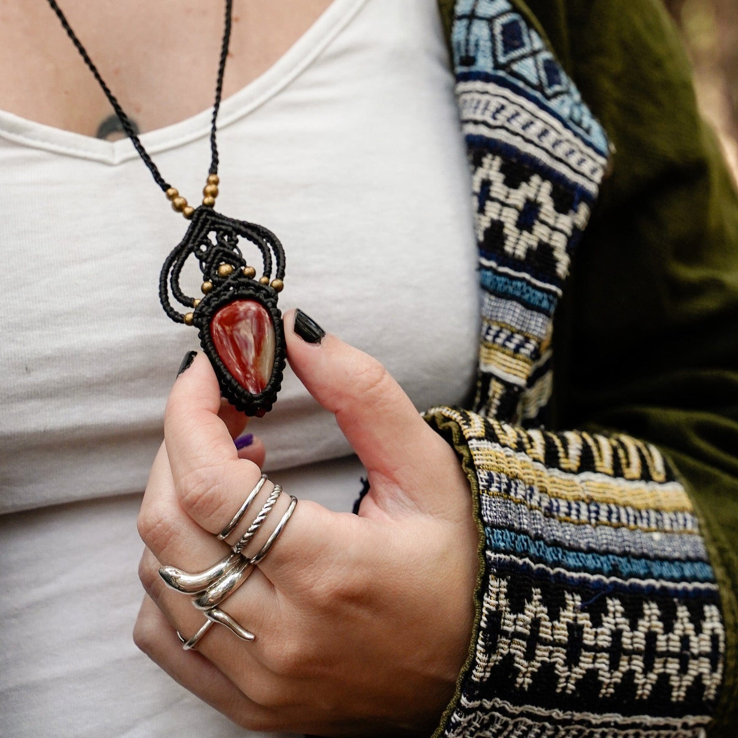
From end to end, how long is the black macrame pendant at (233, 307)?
0.064 m

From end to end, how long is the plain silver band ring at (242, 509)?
0.021 m

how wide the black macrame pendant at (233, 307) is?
0.032 m

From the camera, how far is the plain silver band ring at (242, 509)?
0.307 m

